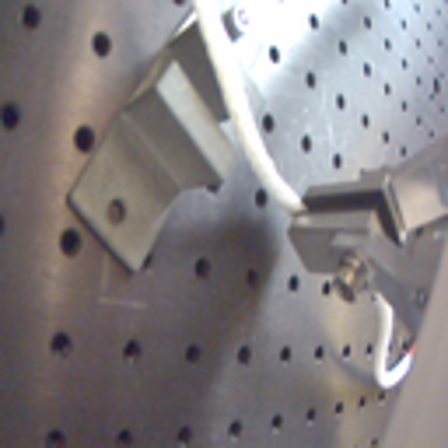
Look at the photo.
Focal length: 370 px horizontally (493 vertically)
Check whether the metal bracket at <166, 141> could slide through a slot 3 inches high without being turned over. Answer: Yes.
